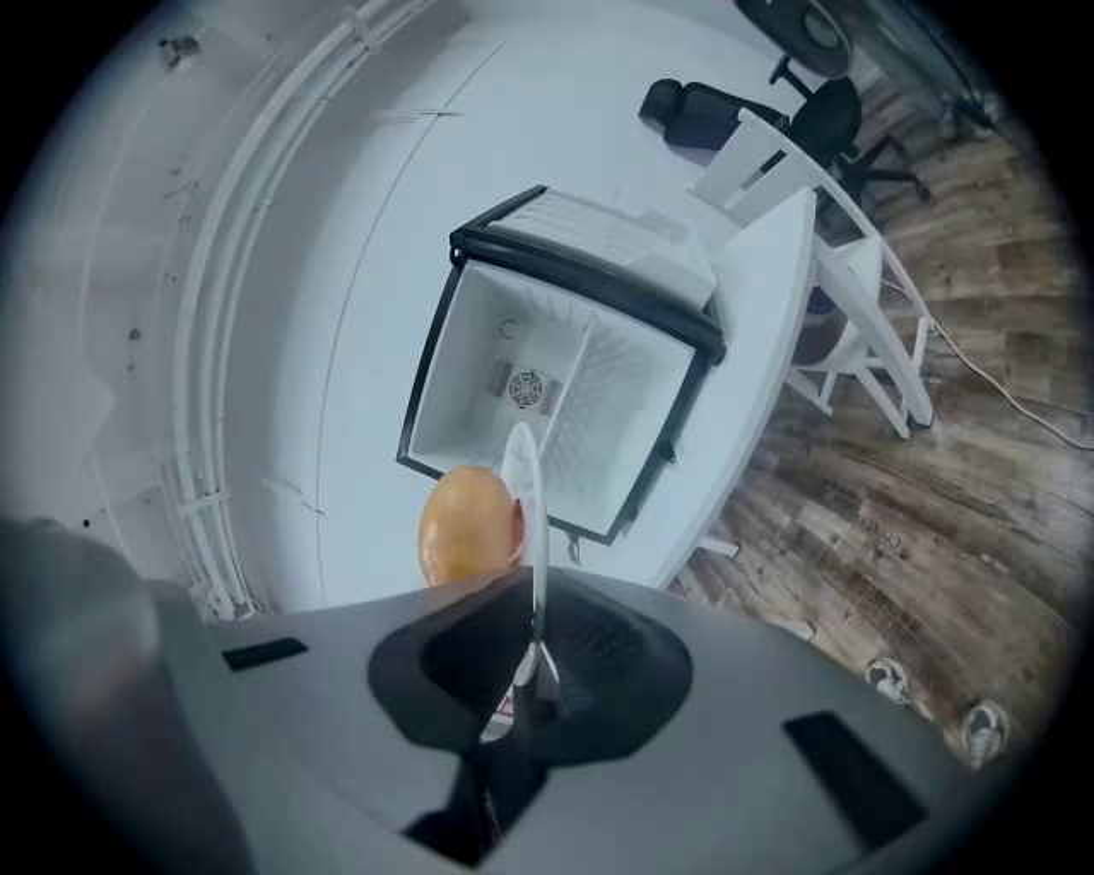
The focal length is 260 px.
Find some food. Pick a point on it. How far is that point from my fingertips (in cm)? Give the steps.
Where the fingertips would meet: pixel (525, 560), depth ~ 10.7 cm
Food: pixel (472, 523), depth ~ 13.7 cm
Forward = object depth - fingertip depth = 13.7 - 10.7 = 3.0 cm
Right of the fingertips ~ -3.1 cm
Down from the fingertips ~ -0.6 cm
Total distance = sqrt(forward**2 + right**2 + down**2) = sqrt(3.0**2 + (-3.1)**2 + (-0.6)**2) = 4.4 cm
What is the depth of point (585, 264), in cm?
33.6
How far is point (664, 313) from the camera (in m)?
0.355
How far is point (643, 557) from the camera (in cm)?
39.4
